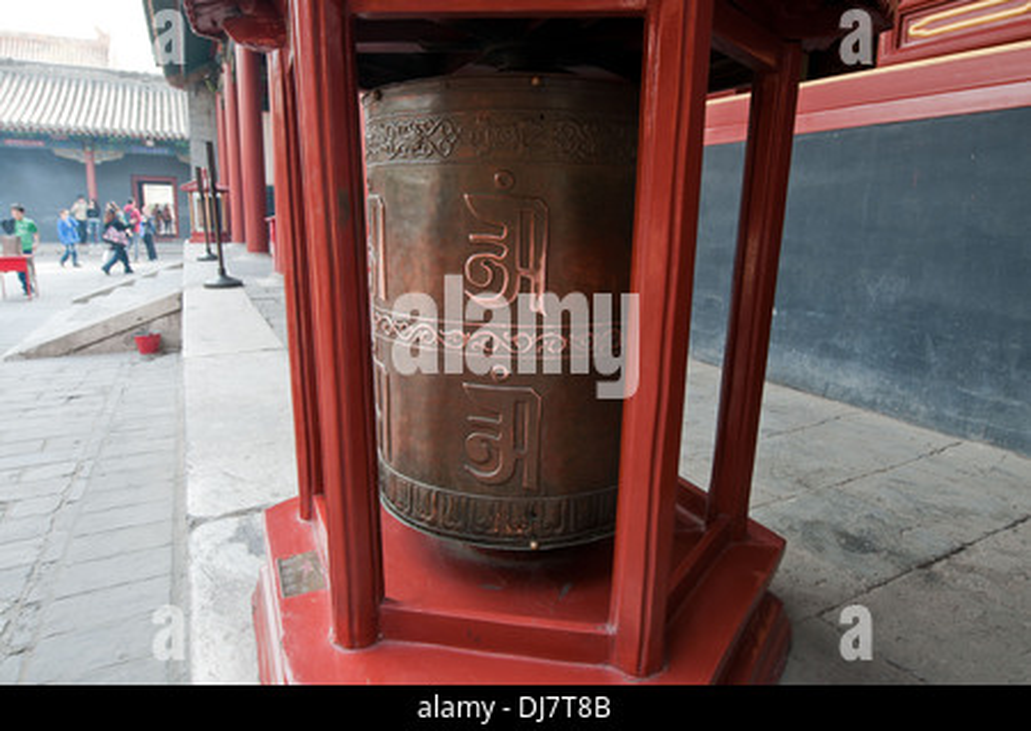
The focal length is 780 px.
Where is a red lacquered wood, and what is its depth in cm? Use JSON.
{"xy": [754, 289], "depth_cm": 212.2}
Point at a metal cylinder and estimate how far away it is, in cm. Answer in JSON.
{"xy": [498, 303], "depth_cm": 193.7}
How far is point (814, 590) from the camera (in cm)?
240.7
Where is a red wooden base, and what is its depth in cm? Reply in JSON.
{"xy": [512, 615], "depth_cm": 184.7}
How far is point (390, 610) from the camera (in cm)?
183.1
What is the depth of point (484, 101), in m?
1.870
